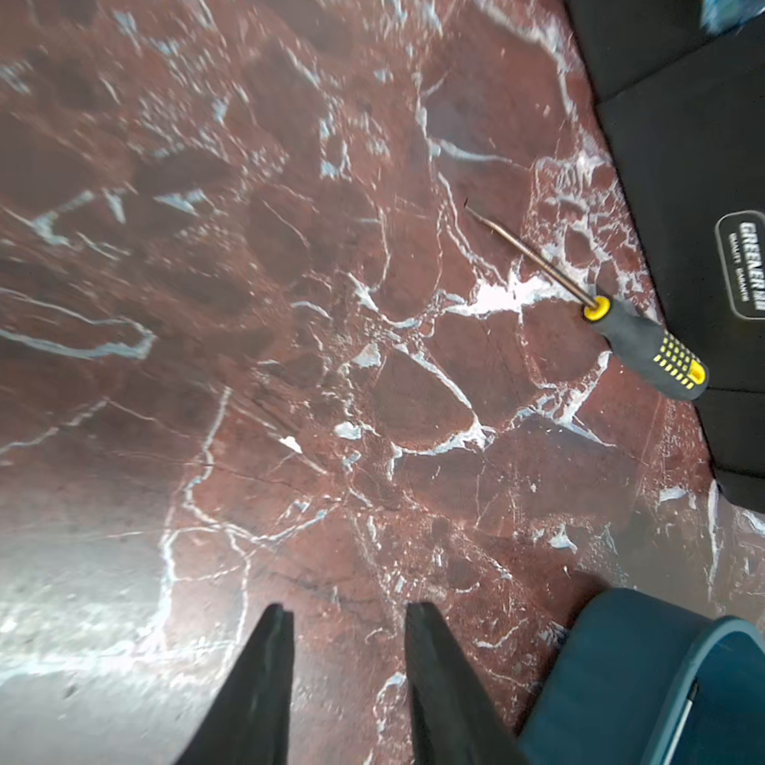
The side offset from the fingertips to the black-yellow screwdriver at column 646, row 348 works out to 17.0 cm right.
From where the picture was taken, the black-yellow screwdriver is about 24.8 cm away.
